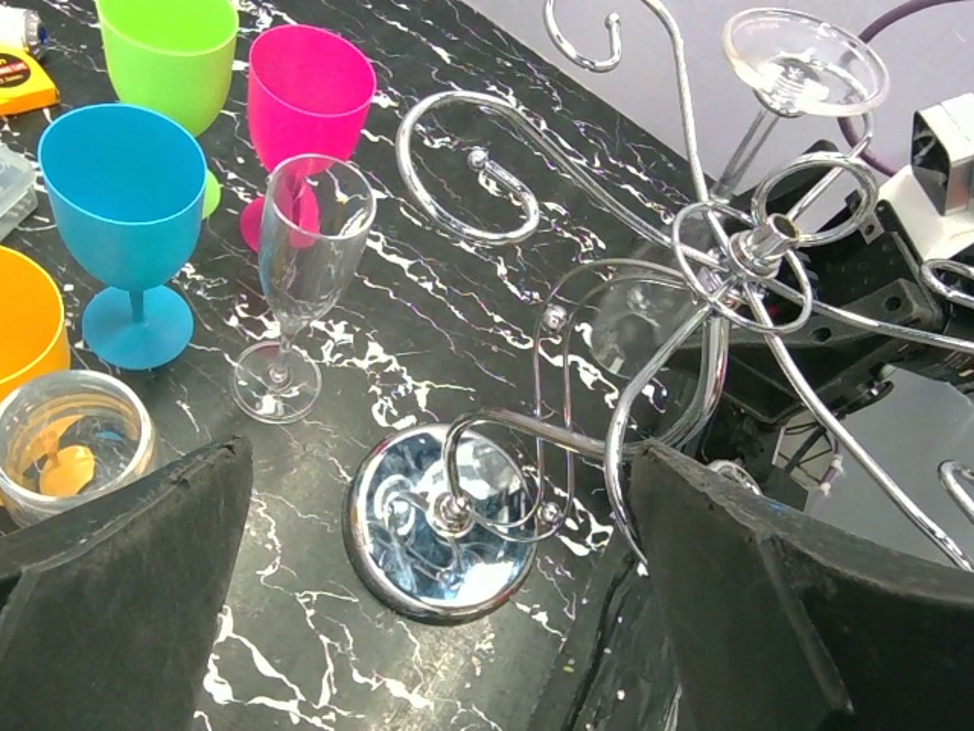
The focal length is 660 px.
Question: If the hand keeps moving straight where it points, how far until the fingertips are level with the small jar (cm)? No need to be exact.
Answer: 8 centimetres

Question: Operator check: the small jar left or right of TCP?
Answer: left

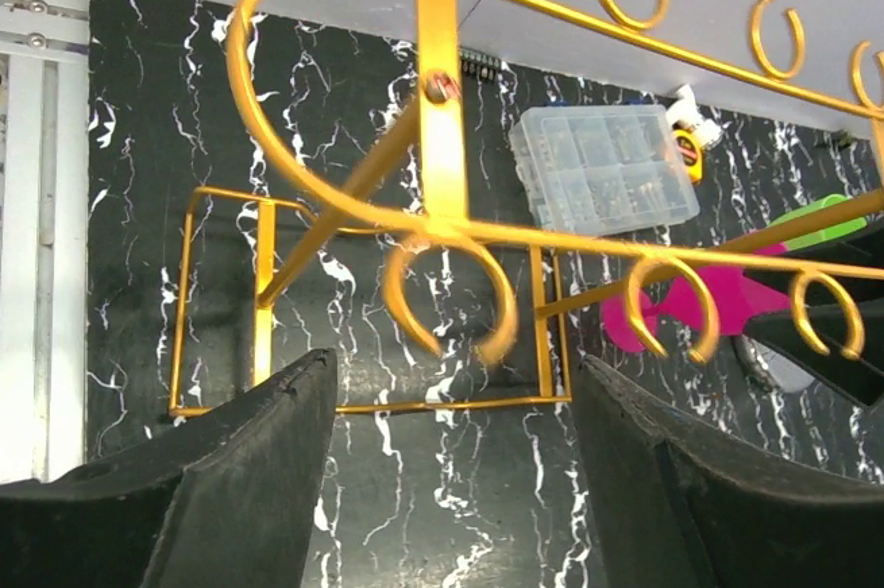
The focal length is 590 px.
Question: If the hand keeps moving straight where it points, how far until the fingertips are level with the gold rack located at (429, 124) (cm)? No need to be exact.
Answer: 5 centimetres

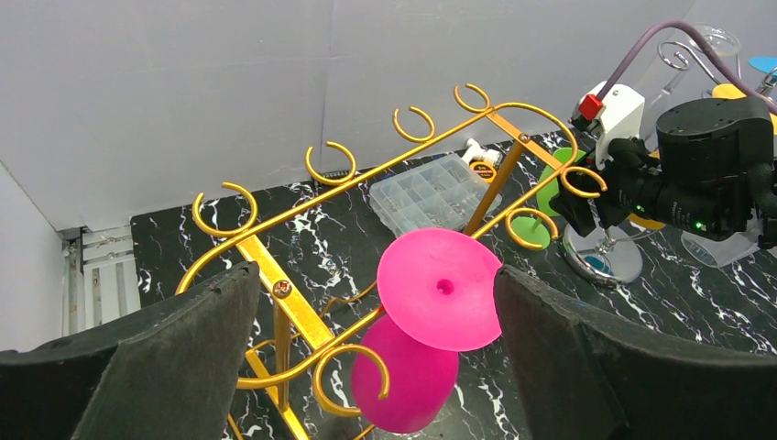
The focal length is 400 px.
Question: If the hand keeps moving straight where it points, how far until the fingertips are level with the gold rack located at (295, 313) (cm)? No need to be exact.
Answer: 1 centimetre

